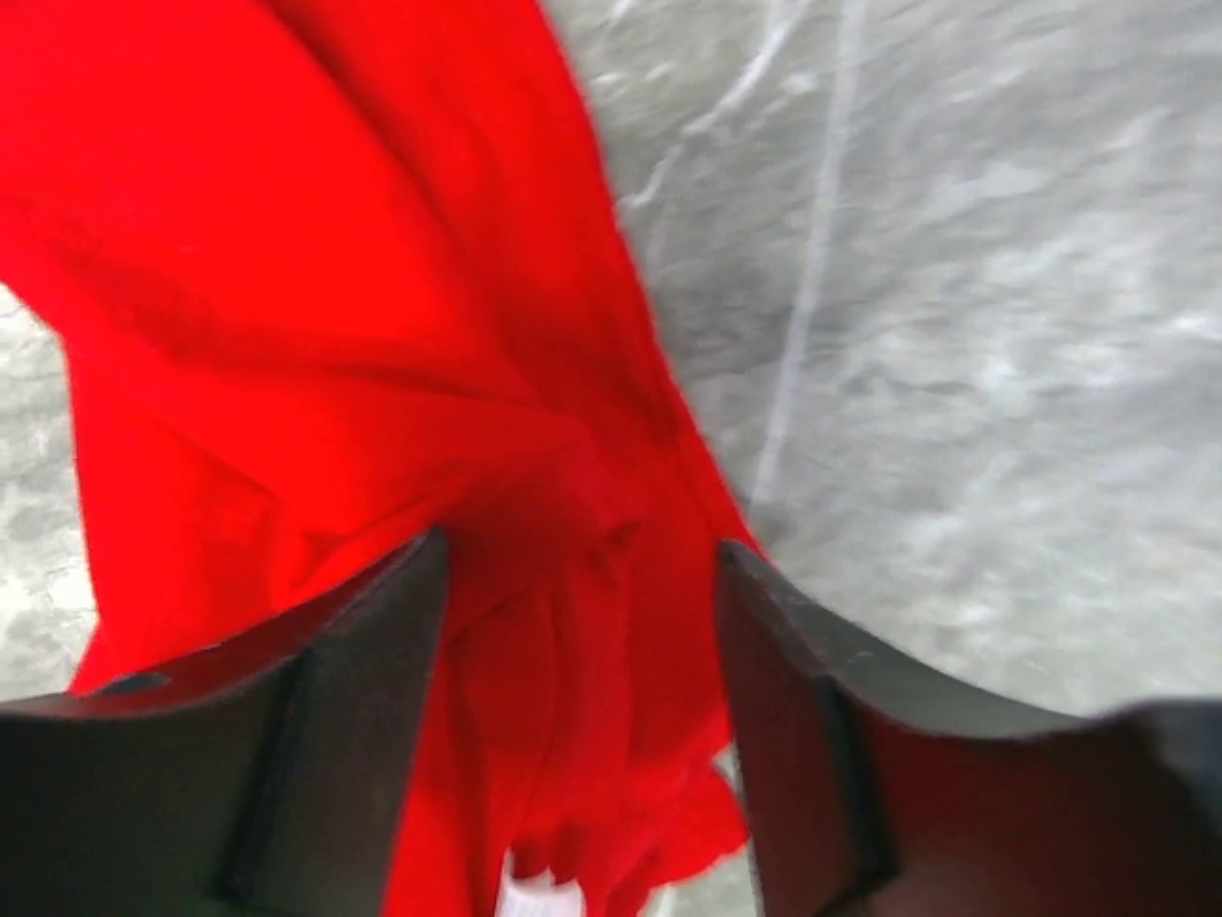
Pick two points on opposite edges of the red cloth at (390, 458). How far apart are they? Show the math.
Real span ≈ 15.1 cm
Edge pixels: (79, 458), (709, 458)
Apparent span = 709 − 79 = 630 px
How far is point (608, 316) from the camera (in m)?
0.193
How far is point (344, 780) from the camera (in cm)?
9.4
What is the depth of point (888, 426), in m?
0.230
